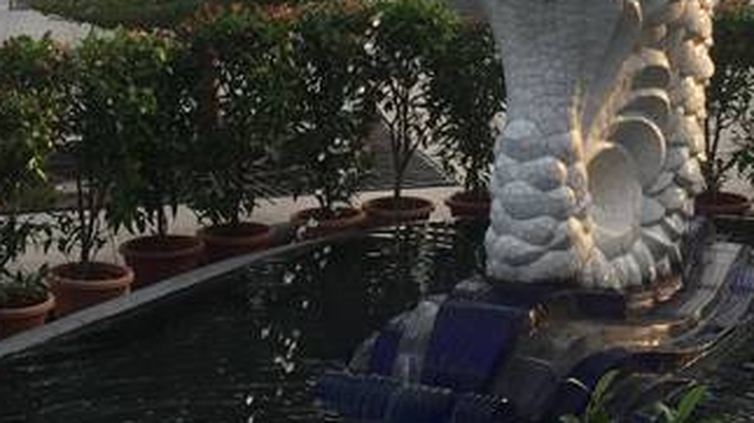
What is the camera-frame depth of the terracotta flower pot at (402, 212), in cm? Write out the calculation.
Edges: (362, 209), (434, 207)
Physical size across the view ≈ 32.9 cm
Size in pixels = √((434 − 362)² + (209 − 207)²) = 72 px
Focal length ≈ 1570 px
Depth = focal length × physical size / size in pixels = 1570 × 32.9 / 72 = 717.4 cm
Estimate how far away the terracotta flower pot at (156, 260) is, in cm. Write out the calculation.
Edges: (126, 266), (201, 240)
Physical size across the view ≈ 32.3 cm
Size in pixels = √((201 − 126)² + (266 − 240)²) = 79 px
Depth = focal length × physical size / size in pixels = 1570 × 32.3 / 79 = 641.9 cm
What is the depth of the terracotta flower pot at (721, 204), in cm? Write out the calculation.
Edges: (697, 204), (751, 203)
Physical size across the view ≈ 24.9 cm
Size in pixels = √((751 − 697)² + (204 − 203)²) = 54 px
Depth = focal length × physical size / size in pixels = 1570 × 24.9 / 54 = 723.9 cm
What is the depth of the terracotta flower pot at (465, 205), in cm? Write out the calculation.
Edges: (445, 204), (490, 204)
Physical size across the view ≈ 20.4 cm
Size in pixels = 490 − 445 = 45 px
Depth = focal length × physical size / size in pixels = 1570 × 20.4 / 45 = 711.7 cm
